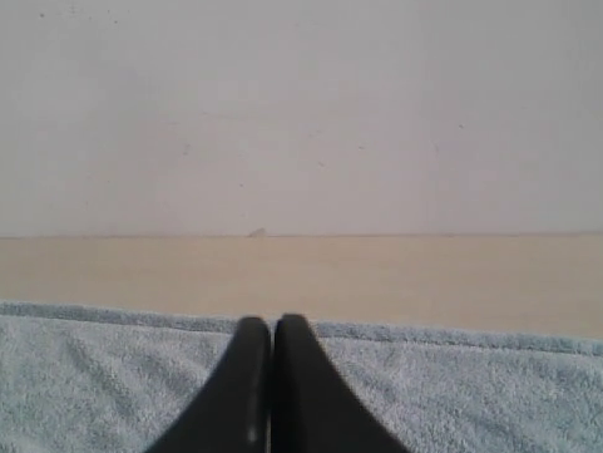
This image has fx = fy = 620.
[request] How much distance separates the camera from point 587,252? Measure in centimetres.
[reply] Close to 61.8 cm.
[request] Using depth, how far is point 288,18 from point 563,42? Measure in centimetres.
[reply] Best guess: 25.6 cm.
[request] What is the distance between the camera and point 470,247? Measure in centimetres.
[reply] 65.6 cm from the camera.
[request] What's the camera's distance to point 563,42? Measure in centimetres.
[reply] I'd say 57.0 cm.
